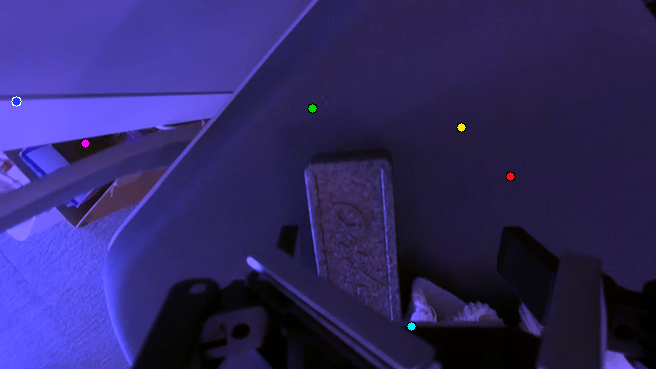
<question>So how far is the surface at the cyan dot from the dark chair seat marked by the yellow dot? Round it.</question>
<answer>6 in.</answer>
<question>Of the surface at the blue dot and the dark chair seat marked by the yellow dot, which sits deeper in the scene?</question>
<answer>The surface at the blue dot.</answer>
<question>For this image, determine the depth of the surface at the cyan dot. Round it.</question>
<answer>4 in.</answer>
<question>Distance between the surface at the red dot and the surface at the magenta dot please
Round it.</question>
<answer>40 in.</answer>
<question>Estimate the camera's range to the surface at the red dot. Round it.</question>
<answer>9 in.</answer>
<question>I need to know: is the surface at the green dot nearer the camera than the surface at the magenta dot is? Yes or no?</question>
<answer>Yes.</answer>
